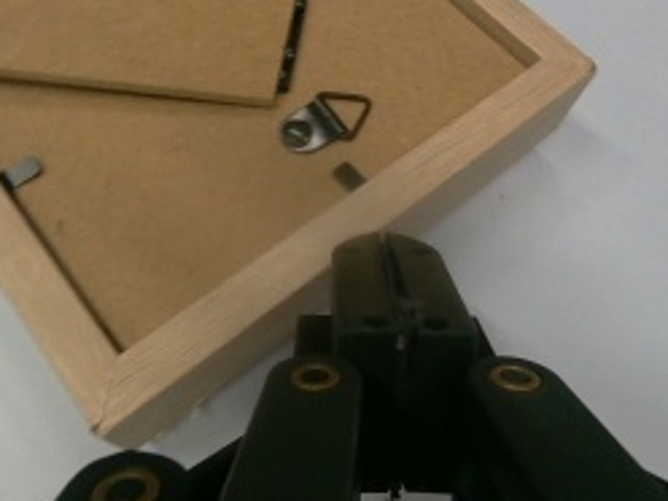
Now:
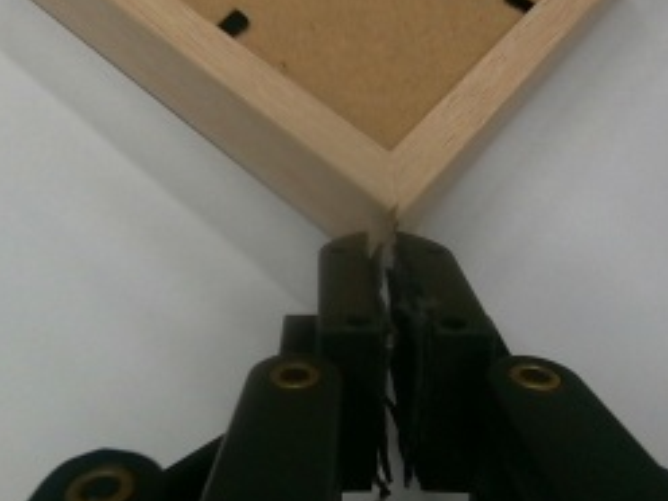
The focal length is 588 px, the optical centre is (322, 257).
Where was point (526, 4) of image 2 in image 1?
moved
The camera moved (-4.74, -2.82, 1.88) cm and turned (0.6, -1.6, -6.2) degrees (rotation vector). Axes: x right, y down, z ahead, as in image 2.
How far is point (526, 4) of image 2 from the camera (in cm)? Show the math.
Same point in image 1: it moved, so can't triangulate
Estimated depth ≈ 12.2 cm
